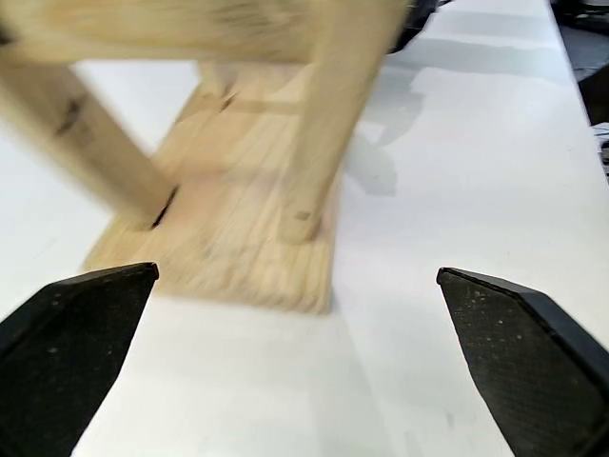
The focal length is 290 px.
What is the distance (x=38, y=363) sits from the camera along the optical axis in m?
0.054

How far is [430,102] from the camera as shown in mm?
287

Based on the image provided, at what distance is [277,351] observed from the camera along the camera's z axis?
0.513 feet

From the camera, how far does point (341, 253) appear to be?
0.181 meters

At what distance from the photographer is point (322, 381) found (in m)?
0.145

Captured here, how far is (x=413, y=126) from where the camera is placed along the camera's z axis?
26.4 cm

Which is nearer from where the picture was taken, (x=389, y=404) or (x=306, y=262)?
(x=389, y=404)

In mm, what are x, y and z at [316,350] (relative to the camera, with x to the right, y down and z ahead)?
(6, 54, 153)

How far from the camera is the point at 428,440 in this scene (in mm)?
126

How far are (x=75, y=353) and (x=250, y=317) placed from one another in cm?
10.6

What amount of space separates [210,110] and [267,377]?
24.2cm

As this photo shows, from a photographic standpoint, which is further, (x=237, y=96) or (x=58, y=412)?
(x=237, y=96)

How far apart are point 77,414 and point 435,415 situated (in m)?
0.134

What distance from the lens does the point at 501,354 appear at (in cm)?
6.8

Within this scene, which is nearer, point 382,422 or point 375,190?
point 382,422

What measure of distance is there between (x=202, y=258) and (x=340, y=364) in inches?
4.17

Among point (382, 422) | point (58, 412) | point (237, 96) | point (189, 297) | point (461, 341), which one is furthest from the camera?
point (237, 96)

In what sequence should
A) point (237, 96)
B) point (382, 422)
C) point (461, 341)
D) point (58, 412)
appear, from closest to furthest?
point (58, 412)
point (461, 341)
point (382, 422)
point (237, 96)

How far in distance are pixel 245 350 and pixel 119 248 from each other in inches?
4.43

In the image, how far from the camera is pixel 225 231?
194 mm

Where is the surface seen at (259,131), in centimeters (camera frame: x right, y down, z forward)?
(-4.0, -10.2, 25.2)

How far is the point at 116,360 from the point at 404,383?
12.1cm

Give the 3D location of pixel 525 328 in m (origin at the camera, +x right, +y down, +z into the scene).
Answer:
(0.047, 0.017, 0.062)
